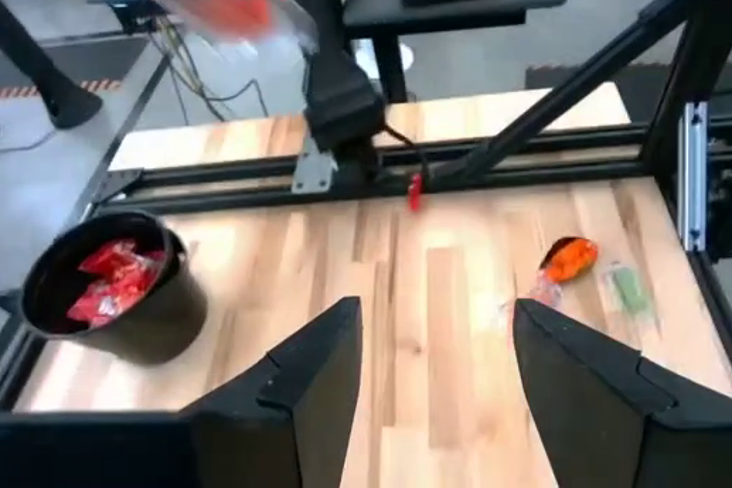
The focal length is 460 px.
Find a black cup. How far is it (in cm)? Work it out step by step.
Location: (153, 331)
Endpoints: (101, 349), (139, 213)
Size in pixels = sqrt((139 - 101)**2 + (349 - 213)**2) = 141 px
Actual size ~ 14.3 cm
Depth = focal length * actual size / size in pixels = 460 * 14.3 / 141 = 46.7 cm
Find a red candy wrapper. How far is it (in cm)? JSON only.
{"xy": [128, 269], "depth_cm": 49.0}
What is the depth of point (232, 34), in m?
0.119
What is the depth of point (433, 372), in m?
0.447
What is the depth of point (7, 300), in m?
0.543
